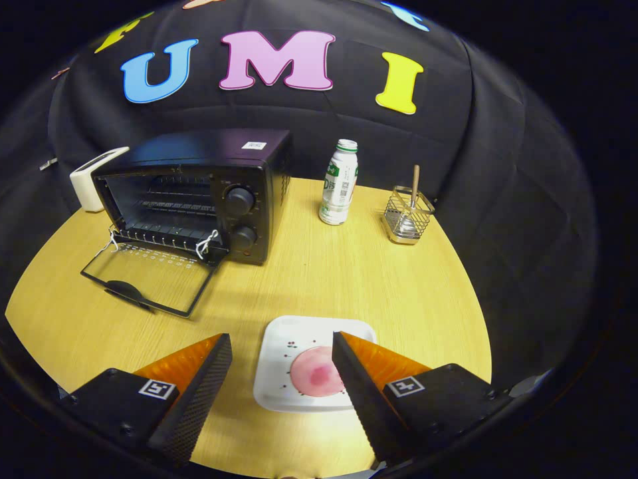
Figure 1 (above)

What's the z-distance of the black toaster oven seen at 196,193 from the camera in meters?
0.408

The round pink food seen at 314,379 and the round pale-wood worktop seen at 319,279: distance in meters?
0.182

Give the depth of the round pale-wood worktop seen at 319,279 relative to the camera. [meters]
0.353

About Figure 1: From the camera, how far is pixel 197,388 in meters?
0.061

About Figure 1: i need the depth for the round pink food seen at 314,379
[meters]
0.219

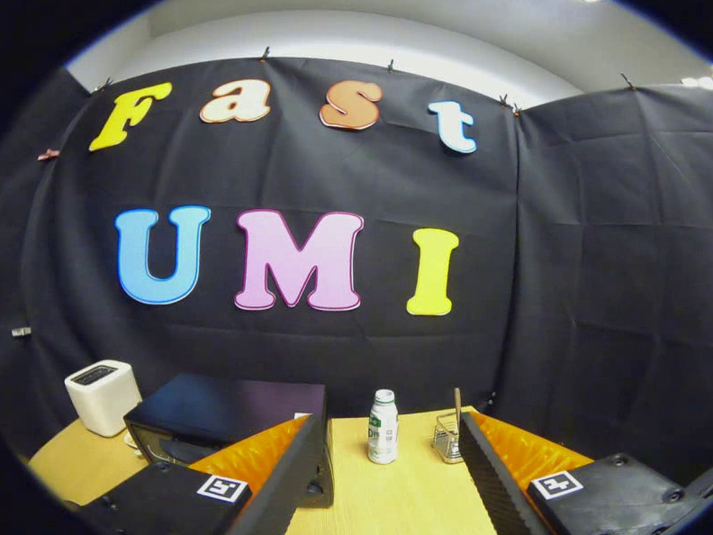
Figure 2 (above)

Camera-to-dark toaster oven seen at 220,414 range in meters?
0.379

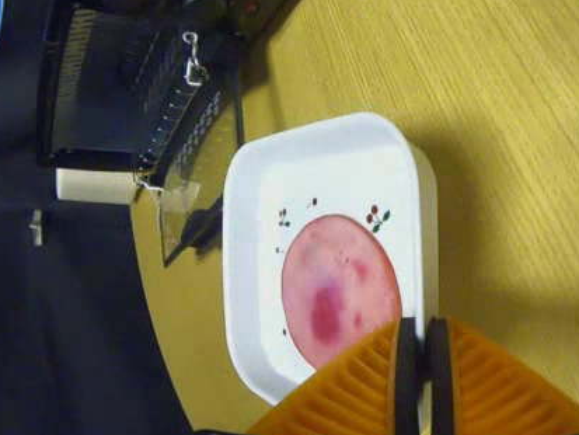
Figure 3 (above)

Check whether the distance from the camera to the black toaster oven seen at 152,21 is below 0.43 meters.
yes

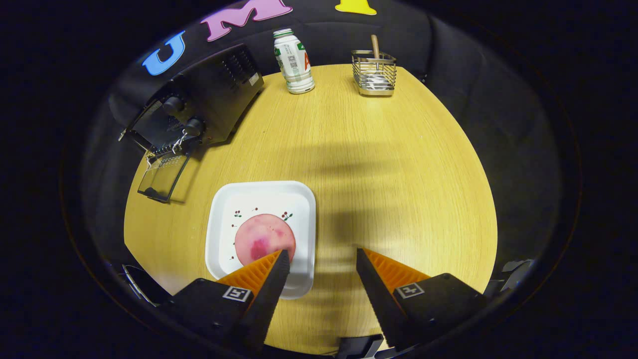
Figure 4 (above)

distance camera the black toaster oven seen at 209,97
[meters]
0.179

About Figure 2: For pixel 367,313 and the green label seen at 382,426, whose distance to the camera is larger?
pixel 367,313

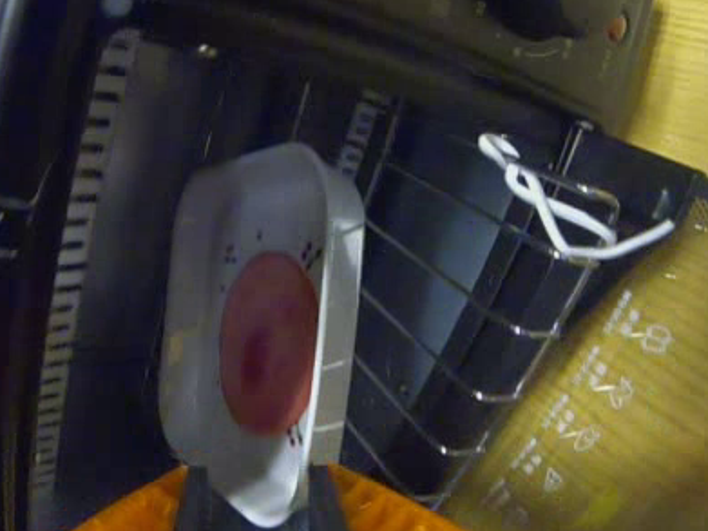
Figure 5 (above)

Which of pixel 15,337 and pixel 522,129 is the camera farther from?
pixel 522,129

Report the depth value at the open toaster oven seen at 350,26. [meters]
0.111

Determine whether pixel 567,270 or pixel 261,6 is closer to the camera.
pixel 261,6

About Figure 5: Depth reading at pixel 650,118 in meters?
0.191

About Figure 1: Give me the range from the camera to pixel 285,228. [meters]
0.444

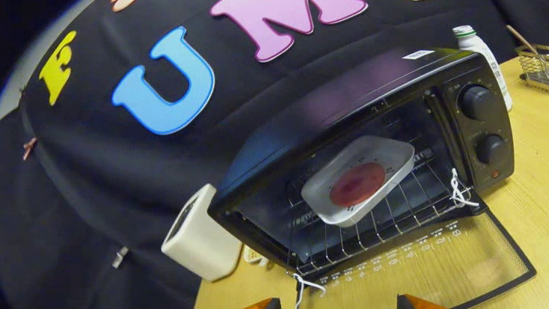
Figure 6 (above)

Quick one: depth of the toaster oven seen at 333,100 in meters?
0.270

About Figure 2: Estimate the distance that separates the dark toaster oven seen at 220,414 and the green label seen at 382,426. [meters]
0.302

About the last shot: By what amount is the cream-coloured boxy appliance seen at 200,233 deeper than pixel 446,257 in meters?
0.274

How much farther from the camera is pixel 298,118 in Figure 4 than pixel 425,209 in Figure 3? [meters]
0.120

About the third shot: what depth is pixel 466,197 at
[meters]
0.223

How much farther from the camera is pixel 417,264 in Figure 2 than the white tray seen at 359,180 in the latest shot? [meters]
0.662

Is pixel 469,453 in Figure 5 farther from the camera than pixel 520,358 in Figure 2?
no

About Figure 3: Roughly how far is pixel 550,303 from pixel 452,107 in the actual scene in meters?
0.127

